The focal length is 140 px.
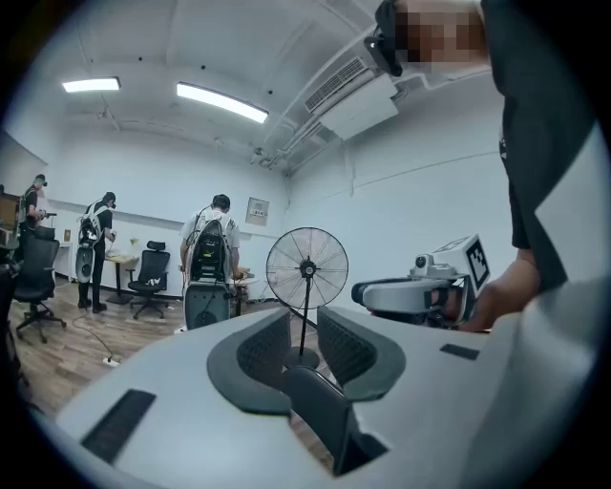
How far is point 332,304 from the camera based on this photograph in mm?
1987

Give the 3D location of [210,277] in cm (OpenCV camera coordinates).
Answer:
(-75.4, 28.1, 100.8)

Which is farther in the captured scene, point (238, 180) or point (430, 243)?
point (238, 180)

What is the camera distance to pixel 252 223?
2956 mm

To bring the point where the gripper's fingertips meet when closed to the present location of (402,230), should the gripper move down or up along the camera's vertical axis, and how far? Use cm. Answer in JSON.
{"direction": "up", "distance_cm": 18.3}

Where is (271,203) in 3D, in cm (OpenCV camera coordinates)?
(-76.6, -90.5, 321.3)

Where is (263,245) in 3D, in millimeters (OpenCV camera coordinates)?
(-936, 75, 3140)

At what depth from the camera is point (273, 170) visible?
3.222m

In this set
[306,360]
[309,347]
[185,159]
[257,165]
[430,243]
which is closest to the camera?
[430,243]

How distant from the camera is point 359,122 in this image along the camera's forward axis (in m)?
1.499

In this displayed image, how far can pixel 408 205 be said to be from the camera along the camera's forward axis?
132.3 cm

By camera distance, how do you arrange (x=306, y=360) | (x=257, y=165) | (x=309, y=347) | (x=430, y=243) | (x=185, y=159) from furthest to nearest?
(x=257, y=165)
(x=185, y=159)
(x=309, y=347)
(x=306, y=360)
(x=430, y=243)

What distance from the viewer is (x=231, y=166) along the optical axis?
2.614 m

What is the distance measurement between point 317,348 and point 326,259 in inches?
49.11

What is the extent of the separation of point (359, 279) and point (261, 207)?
248.5 cm

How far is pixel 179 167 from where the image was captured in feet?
6.518

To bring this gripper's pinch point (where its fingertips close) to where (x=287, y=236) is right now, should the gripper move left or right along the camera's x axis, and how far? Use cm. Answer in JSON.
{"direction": "left", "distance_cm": 16.4}

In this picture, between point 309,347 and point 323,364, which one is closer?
point 323,364

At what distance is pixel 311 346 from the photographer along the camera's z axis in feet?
5.417

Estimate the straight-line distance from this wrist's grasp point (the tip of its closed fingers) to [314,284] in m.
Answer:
1.338

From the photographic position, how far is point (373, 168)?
1689 millimetres

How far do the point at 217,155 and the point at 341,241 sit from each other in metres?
2.961

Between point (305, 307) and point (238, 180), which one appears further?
point (238, 180)

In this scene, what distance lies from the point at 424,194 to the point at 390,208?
40.1 centimetres

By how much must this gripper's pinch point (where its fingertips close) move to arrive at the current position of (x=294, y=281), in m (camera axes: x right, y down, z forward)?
(-0.105, 0.324, 1.246)

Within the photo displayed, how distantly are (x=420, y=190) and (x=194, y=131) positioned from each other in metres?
3.705

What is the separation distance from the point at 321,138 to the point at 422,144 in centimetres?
174.7
